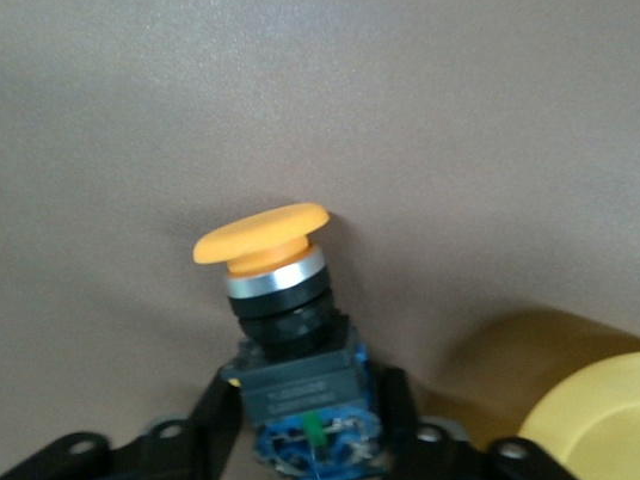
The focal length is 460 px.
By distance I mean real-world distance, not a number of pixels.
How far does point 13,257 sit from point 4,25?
0.076 meters

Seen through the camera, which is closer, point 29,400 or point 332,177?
point 332,177

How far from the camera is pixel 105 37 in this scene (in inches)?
5.85

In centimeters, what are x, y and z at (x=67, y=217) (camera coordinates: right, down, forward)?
(-8.5, -0.8, 16.0)

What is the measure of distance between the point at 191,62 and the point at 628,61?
134 mm

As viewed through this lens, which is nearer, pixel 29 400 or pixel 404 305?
pixel 404 305

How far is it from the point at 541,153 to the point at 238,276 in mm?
98

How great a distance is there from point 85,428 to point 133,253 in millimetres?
68

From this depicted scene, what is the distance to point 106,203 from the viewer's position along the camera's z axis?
157mm

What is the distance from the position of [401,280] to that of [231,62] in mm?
88

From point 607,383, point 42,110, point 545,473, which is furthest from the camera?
point 42,110

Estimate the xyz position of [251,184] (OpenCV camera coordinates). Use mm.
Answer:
(-22, -18, 150)

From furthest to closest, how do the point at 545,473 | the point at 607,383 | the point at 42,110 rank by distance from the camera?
the point at 42,110, the point at 607,383, the point at 545,473

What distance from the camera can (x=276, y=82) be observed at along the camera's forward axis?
0.144m

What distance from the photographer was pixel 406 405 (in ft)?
0.427

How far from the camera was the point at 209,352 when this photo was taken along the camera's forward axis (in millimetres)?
161

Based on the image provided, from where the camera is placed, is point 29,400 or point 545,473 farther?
point 29,400

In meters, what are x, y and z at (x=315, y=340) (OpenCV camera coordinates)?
(-0.001, 0.027, 0.126)

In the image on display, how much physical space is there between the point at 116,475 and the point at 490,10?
0.160 meters

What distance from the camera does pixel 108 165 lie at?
0.155 m

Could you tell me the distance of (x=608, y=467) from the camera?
5.84 inches

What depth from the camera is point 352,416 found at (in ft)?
0.411

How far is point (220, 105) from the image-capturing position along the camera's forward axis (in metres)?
0.148
